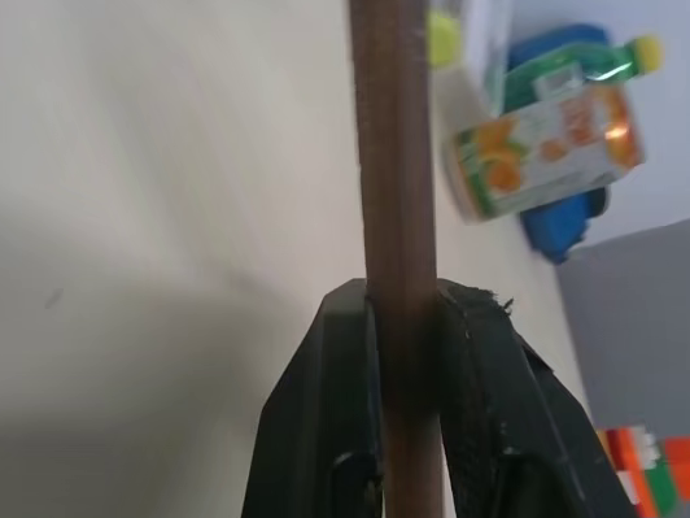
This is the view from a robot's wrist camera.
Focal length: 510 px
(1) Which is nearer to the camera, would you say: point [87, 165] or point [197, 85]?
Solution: Point [87, 165]
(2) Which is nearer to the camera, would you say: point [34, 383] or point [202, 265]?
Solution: Point [34, 383]
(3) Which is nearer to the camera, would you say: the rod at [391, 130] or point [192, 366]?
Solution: The rod at [391, 130]
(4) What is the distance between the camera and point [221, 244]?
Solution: About 12.3 cm
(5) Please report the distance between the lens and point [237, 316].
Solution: About 12.0 cm
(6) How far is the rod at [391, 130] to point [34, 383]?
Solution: About 6.6 cm
